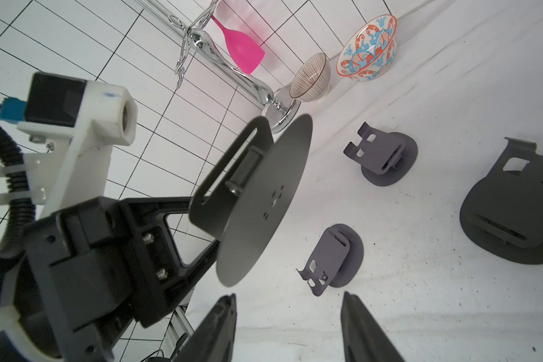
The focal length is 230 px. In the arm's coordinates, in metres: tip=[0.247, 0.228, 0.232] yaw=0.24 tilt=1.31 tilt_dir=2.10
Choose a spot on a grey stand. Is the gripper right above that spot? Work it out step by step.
Grey stand: at (335, 260)
Spot straight below the gripper: (464, 354)
Gap right in the image: about -0.108 m
Gap up in the image: about 0.104 m
Image right, in the arm's axes = (cos(yaw), sin(yaw)) = (cos(0.24), sin(0.24)) = (0.971, 0.238)
Image up, in the arm's axes = (-sin(yaw), cos(yaw)) = (-0.238, 0.971)
Move = gap right * image right + gap up * image up = -0.108 * (0.971, 0.238) + 0.104 * (-0.238, 0.971) = (-0.130, 0.075) m
Goal = tip + move = (0.247, 0.228) + (-0.130, 0.075) = (0.117, 0.303) m
Distance to move = sqrt((-0.130)^2 + 0.075^2) = 0.150 m
Lined up (within 0.02 m)? 0.150 >= 0.02, so no
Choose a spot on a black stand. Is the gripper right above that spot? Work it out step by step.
Black stand: at (525, 213)
Spot straight below the gripper: (464, 354)
Gap right in the image: about 0.093 m
Gap up in the image: about 0.084 m
Image right, in the arm's axes = (cos(yaw), sin(yaw)) = (cos(0.24), sin(0.24)) = (0.971, 0.238)
Image up, in the arm's axes = (-sin(yaw), cos(yaw)) = (-0.238, 0.971)
Move = gap right * image right + gap up * image up = 0.093 * (0.971, 0.238) + 0.084 * (-0.238, 0.971) = (0.070, 0.104) m
Goal = tip + move = (0.247, 0.228) + (0.070, 0.104) = (0.317, 0.332) m
Distance to move = sqrt(0.070^2 + 0.104^2) = 0.125 m
Lined up (within 0.02 m)? 0.125 >= 0.02, so no
